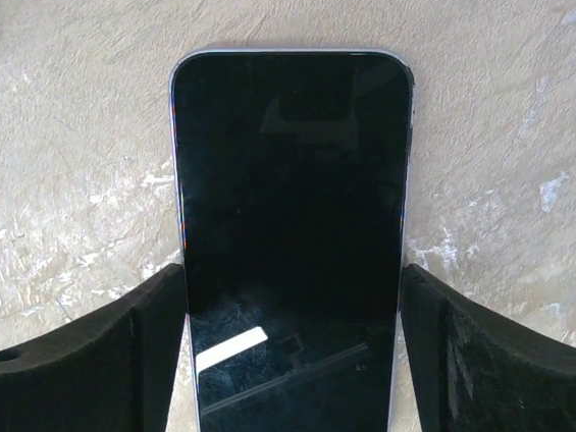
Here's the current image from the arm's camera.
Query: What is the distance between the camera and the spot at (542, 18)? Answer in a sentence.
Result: The distance between the camera and the spot at (542, 18) comes out to 125 millimetres.
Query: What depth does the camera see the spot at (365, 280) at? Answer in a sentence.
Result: The camera is separated from the spot at (365, 280) by 143 millimetres.
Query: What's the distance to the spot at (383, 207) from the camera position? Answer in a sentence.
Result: The distance between the camera and the spot at (383, 207) comes out to 135 millimetres.
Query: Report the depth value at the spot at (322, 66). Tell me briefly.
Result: The spot at (322, 66) sits 124 millimetres from the camera.
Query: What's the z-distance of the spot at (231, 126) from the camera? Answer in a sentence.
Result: From the viewpoint of this photo, the spot at (231, 126) is 130 millimetres away.
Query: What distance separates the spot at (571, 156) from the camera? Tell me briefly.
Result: The spot at (571, 156) sits 137 millimetres from the camera.
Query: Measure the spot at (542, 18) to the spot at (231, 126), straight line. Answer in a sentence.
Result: The Euclidean distance from the spot at (542, 18) to the spot at (231, 126) measures 94 millimetres.
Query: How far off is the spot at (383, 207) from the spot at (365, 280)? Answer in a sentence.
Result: The Euclidean distance from the spot at (365, 280) to the spot at (383, 207) measures 25 millimetres.
